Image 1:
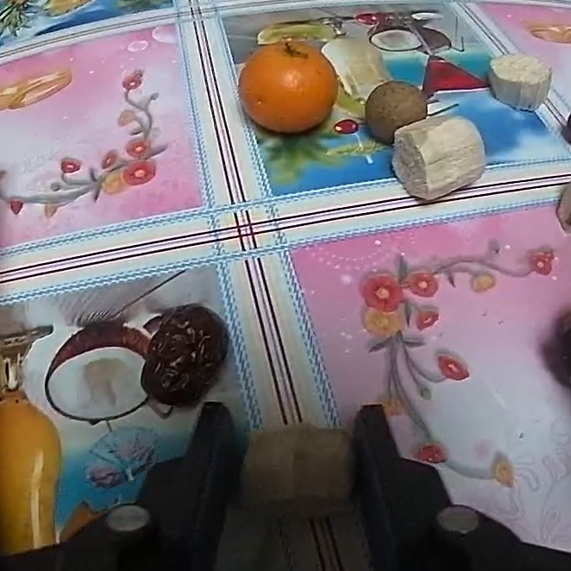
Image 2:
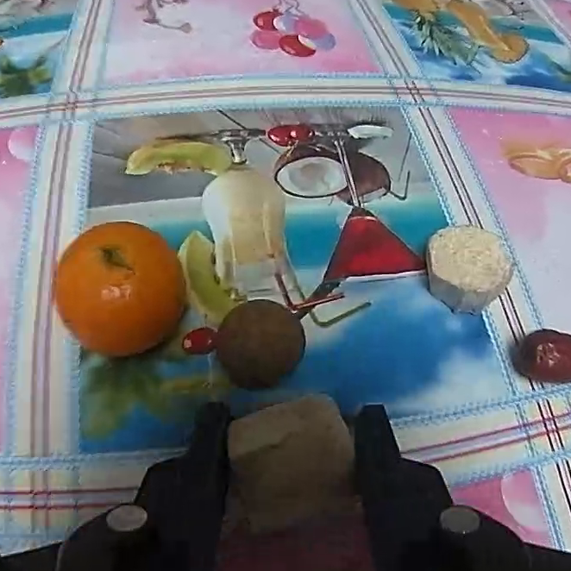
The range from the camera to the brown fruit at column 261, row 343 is 0.128 m.
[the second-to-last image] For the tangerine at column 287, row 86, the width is 0.035 m.
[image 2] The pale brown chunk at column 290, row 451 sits 0.104 m from the camera.
